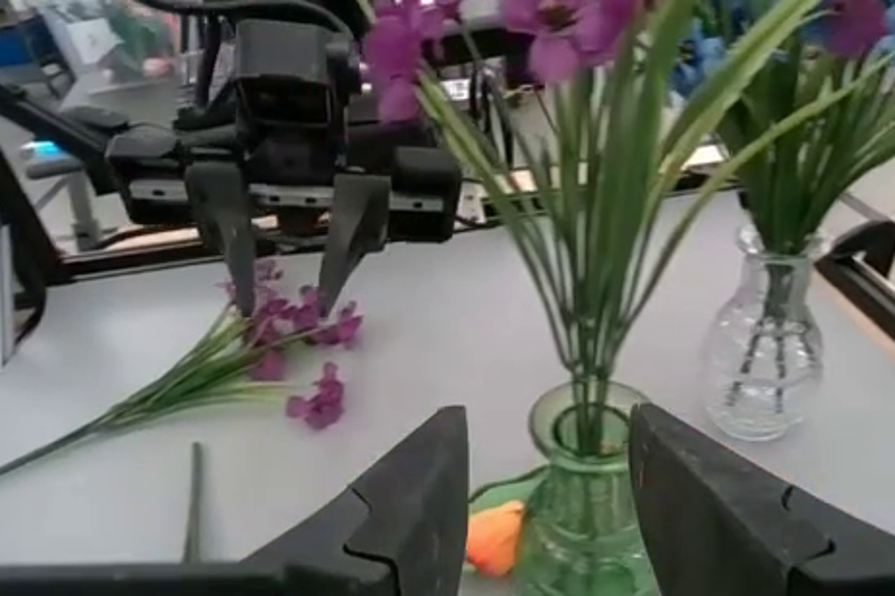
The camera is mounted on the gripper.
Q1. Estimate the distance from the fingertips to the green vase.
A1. The green vase lies roughly 181 mm from the fingertips.

